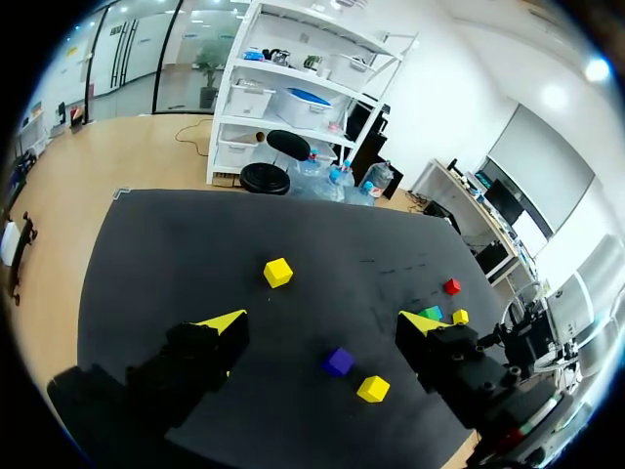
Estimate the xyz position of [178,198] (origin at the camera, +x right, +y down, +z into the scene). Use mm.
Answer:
(-283, -79, 329)

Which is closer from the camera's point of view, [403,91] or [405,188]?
[403,91]

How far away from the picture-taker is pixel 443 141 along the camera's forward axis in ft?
6.906

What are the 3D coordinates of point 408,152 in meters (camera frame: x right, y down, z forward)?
(1.085, -1.074, 2.249)

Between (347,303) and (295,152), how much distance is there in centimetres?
107.8

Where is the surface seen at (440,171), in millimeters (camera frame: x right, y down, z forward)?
(1736, -983, 2525)

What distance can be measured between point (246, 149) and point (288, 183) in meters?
0.475

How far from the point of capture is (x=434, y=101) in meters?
1.672

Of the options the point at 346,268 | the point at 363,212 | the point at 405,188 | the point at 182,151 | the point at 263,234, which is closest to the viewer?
the point at 263,234

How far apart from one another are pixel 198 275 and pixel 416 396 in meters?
0.410

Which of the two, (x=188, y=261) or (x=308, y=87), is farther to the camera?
(x=308, y=87)

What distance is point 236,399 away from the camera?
0.575ft

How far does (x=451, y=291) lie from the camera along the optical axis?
46.5 centimetres

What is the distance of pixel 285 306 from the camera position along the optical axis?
0.291m

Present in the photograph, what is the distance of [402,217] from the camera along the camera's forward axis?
0.640 meters

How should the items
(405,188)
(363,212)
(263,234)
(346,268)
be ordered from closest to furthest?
(263,234)
(346,268)
(363,212)
(405,188)

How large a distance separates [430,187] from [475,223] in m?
0.885

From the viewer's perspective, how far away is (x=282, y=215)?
16.41 inches

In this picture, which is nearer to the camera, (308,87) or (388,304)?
(388,304)

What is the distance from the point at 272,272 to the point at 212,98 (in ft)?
10.685

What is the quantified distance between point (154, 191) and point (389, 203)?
2.327m

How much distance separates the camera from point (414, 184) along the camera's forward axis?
8.916ft

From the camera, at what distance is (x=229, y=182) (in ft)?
4.932
